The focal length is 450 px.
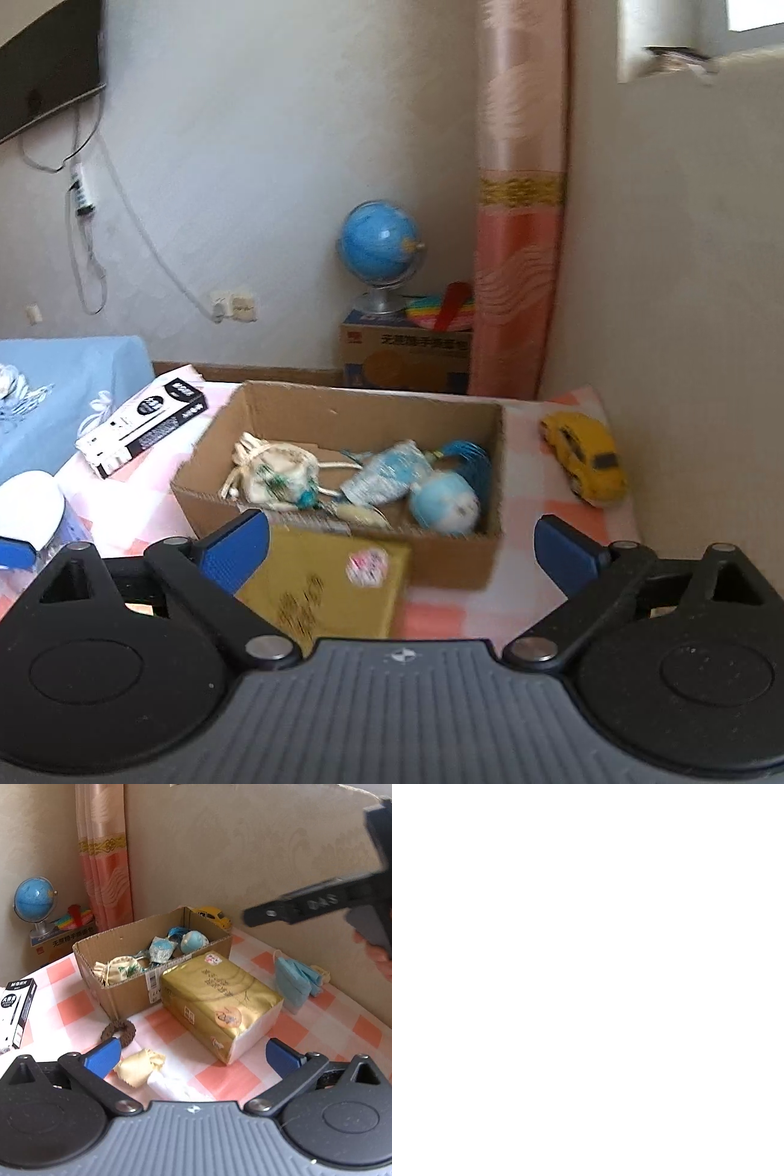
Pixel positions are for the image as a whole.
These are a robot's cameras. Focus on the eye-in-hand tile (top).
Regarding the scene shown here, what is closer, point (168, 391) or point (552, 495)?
point (552, 495)

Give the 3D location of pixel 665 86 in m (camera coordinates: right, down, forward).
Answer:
(0.226, -0.263, 0.261)

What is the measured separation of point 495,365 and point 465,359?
0.634 ft

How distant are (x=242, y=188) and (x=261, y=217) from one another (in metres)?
0.10

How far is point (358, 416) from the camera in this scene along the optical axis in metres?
0.38

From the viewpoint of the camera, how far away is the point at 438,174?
1.08 meters

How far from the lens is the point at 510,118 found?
2.040ft

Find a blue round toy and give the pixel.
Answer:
(446, 502)

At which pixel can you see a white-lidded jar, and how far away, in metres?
(27, 514), 0.255 metres

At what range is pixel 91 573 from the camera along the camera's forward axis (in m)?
0.07

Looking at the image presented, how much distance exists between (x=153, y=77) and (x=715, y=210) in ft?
4.84

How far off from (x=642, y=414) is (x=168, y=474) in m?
0.44

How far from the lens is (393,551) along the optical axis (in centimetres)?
24.8

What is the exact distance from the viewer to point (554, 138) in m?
0.64

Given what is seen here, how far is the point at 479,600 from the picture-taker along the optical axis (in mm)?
277

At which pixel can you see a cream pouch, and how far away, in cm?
(273, 477), 32.6 cm

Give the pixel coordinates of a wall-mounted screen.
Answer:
[45, 69]

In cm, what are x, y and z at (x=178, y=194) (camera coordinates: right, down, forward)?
(-66.6, -61.9, 119.0)

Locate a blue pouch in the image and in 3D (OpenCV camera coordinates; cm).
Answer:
(387, 477), at (-0.4, 6.6, 34.6)

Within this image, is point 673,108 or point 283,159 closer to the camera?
point 673,108

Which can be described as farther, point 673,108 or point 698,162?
point 673,108

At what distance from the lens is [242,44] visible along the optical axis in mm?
916
